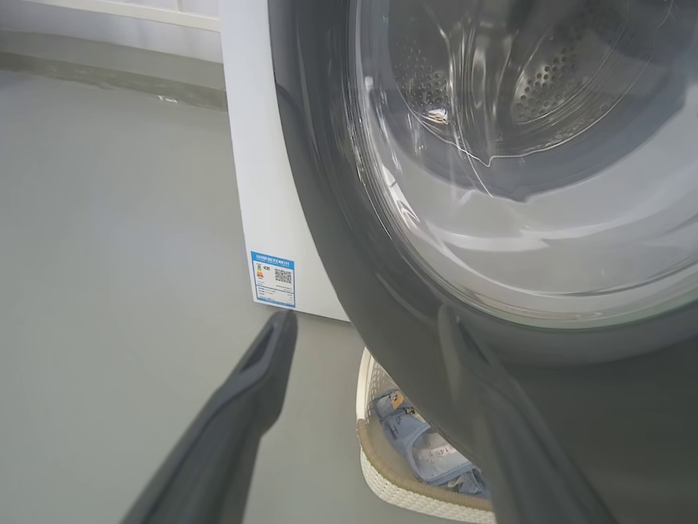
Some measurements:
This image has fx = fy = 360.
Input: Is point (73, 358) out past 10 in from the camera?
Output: Yep
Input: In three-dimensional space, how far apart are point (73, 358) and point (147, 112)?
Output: 32.7 in
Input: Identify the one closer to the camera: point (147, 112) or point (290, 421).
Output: Point (290, 421)
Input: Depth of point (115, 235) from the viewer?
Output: 27.4 in
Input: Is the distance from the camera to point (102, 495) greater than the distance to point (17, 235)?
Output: Nope
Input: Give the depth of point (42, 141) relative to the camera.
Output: 35.5 in
